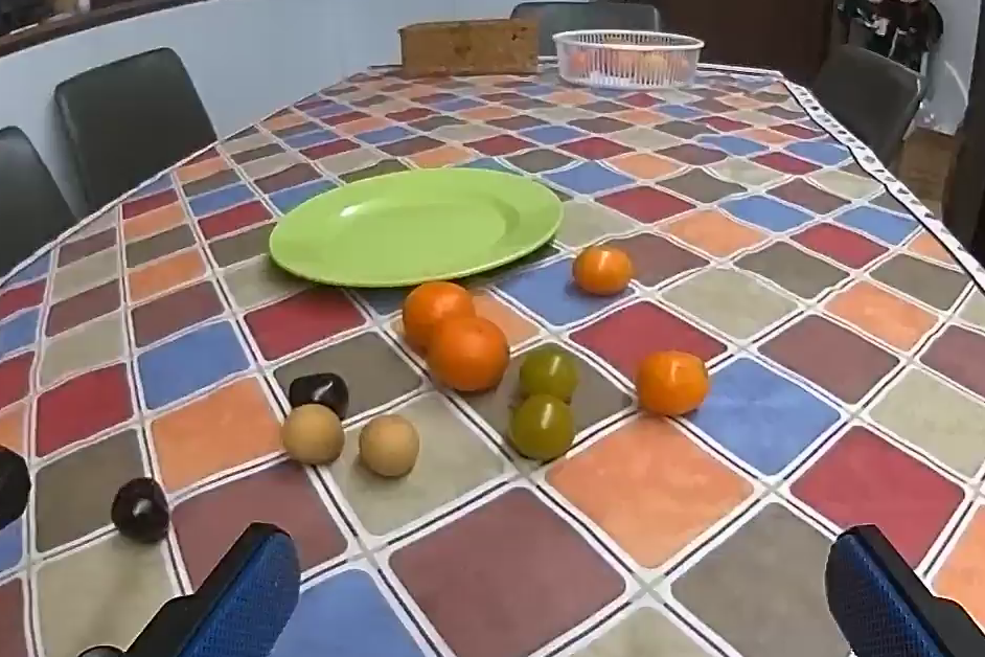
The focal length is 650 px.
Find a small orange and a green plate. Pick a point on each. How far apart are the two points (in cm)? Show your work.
Small orange: at (671, 382), depth ≈ 29.1 cm
Green plate: at (416, 226), depth ≈ 48.8 cm
Gap in the image plane ≈ 19.5 cm
Depth gap = 48.8 - 29.1 = 19.7 cm
Straight-line distance = √(gap in the image plane² + depth gap²) = √(19.5² + 19.7²) = 27.7 cm
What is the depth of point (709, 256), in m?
0.45
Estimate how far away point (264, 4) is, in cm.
153.6
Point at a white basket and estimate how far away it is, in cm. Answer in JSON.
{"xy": [591, 57], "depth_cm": 97.1}
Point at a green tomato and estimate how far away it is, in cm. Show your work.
Location: (544, 429)
Opposite edges: (542, 393), (542, 460)
Apparent span = 460 - 393 = 67 px
True span ≈ 2.9 cm
Distance from the camera = focal length · true span / apparent span = 650 · 2.9 / 67 = 28.1 cm
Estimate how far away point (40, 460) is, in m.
0.26
